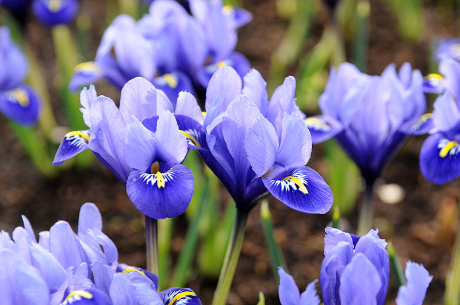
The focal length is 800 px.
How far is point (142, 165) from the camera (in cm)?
28.4
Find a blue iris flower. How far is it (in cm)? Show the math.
Location: (257, 142)
Edge pixels: (209, 81), (315, 212)
Span in pixels = sqrt((315 - 209)^2 + (212 - 81)^2) = 169 px
Actual span ≈ 6.1 cm
Distance from the camera = focal length * actual span / span in pixels = 800 * 6.1 / 169 = 28.9 cm
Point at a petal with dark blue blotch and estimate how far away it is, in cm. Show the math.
Location: (302, 190)
Edge pixels: (262, 179), (332, 199)
Span in pixels = sqrt((332 - 262)^2 + (199 - 179)^2) = 73 px
Actual span ≈ 2.6 cm
Distance from the camera = focal length * actual span / span in pixels = 800 * 2.6 / 73 = 28.5 cm
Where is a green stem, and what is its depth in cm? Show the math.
Location: (190, 241)
Edge pixels: (176, 286), (209, 178)
Span in pixels = sqrt((209 - 176)^2 + (286 - 178)^2) = 113 px
Actual span ≈ 5.6 cm
Distance from the camera = focal length * actual span / span in pixels = 800 * 5.6 / 113 = 39.6 cm
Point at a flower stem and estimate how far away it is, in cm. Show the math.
Location: (152, 244)
Edge pixels: (149, 217), (154, 273)
Span in pixels = sqrt((154 - 149)^2 + (273 - 217)^2) = 56 px
Actual span ≈ 2.2 cm
Distance from the camera = focal length * actual span / span in pixels = 800 * 2.2 / 56 = 31.4 cm
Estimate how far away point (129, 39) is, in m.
0.41
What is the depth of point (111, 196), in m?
0.55
